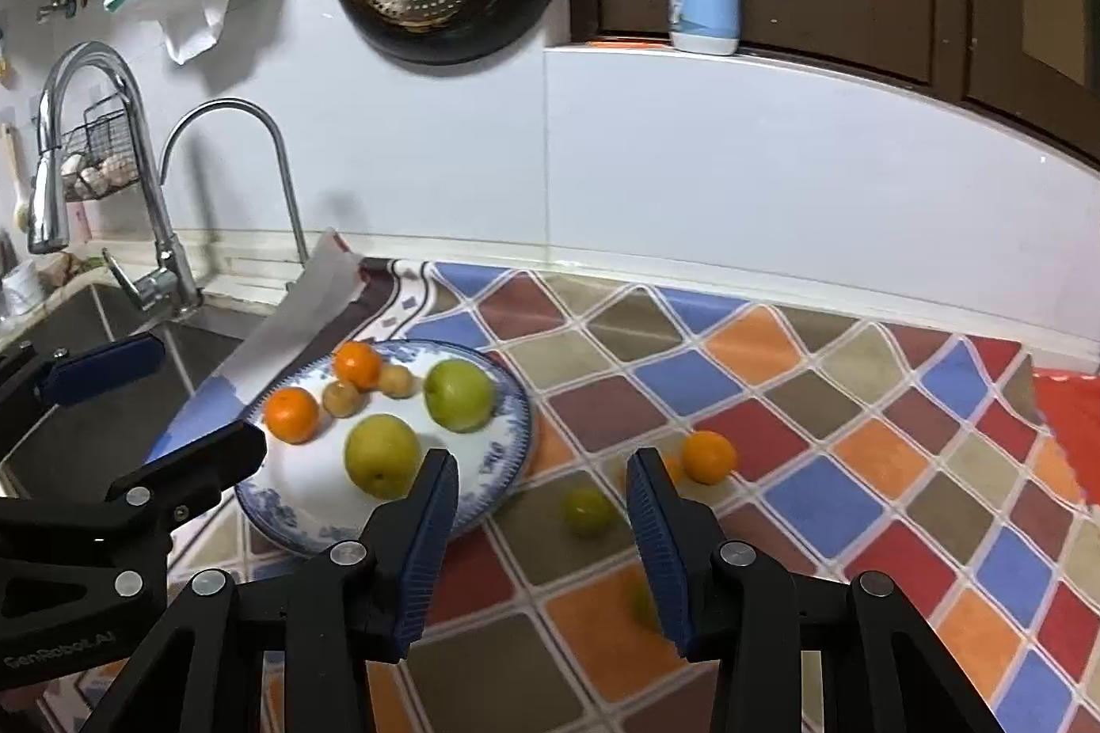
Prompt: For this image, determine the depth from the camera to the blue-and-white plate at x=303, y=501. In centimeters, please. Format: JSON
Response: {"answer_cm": 27.0}

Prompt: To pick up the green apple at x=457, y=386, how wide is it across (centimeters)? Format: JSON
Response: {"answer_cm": 4.7}

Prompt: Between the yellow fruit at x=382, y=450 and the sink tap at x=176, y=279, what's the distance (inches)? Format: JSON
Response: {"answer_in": 19.0}

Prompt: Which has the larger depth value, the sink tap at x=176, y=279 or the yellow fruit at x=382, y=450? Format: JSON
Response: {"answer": "sink tap"}

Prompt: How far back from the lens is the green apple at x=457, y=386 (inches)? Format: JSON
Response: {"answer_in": 12.4}

